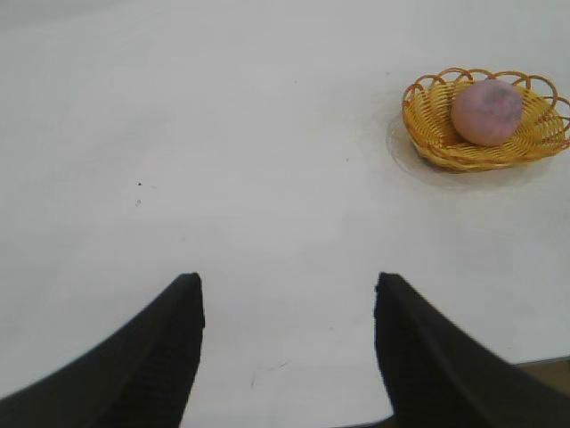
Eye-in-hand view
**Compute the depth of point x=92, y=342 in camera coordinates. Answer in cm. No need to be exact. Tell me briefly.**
Along the camera's viewing axis, point x=92, y=342 is 35 cm out.

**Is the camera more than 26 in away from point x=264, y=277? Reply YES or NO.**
NO

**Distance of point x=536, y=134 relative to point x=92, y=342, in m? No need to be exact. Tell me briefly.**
distance from point x=92, y=342 to point x=536, y=134 is roughly 0.44 m

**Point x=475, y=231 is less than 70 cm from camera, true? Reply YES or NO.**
YES

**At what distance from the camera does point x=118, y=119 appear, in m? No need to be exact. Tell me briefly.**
From the viewpoint of this photo, point x=118, y=119 is 0.48 m away.

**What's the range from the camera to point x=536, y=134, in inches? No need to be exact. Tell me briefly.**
Measured from the camera, point x=536, y=134 is 18 in away.

